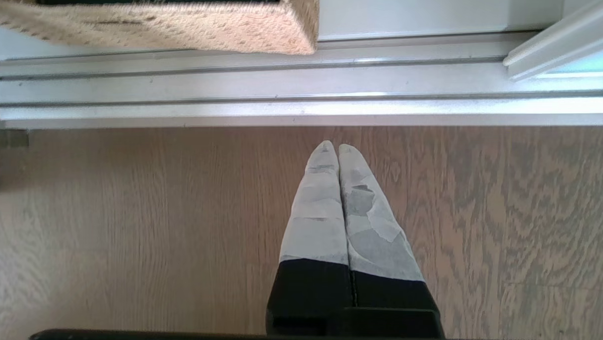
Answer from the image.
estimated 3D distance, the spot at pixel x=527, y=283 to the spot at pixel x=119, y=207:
666 millimetres
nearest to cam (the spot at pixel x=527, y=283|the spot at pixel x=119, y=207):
The spot at pixel x=527, y=283
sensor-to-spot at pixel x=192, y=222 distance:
544 millimetres
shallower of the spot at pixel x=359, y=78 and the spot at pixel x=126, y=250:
The spot at pixel x=359, y=78
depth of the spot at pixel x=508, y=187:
435 millimetres
